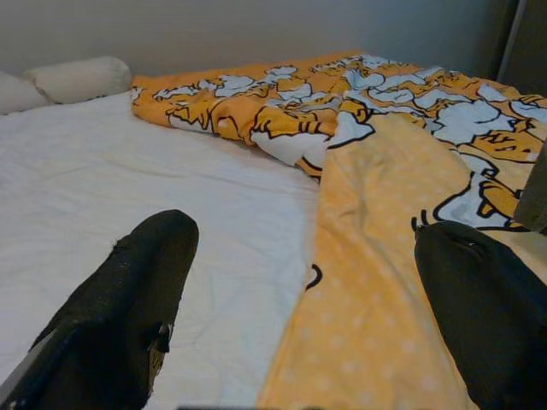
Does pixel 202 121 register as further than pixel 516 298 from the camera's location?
Yes

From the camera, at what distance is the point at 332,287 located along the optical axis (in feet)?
1.140

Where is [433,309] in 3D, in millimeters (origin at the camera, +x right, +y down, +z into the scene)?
(42, 28, 93)

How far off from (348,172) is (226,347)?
26.4cm

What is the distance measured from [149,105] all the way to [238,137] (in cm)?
34.6

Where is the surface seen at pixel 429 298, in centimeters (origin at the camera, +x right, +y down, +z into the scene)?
(4.2, 2.6, 9.6)

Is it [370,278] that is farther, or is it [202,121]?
[202,121]

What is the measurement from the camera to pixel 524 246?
0.356 meters

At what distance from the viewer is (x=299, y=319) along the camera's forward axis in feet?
1.077

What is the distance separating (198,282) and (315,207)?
0.631 feet

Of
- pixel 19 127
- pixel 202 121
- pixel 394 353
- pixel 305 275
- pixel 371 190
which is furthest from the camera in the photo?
pixel 19 127

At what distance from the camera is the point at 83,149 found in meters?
0.762

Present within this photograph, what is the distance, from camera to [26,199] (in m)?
0.595

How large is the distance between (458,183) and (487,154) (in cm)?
16.6

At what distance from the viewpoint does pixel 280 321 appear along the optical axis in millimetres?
341

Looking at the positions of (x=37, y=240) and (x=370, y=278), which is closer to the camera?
(x=370, y=278)

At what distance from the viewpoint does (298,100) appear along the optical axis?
879mm

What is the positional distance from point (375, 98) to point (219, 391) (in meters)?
0.763

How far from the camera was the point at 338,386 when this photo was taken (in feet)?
0.873

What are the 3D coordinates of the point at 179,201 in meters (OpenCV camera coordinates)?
(-0.151, -0.006, 0.549)

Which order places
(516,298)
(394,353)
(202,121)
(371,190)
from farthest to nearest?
1. (202,121)
2. (371,190)
3. (394,353)
4. (516,298)

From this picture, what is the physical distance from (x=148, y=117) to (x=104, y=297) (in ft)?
2.906

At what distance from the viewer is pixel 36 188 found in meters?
0.626
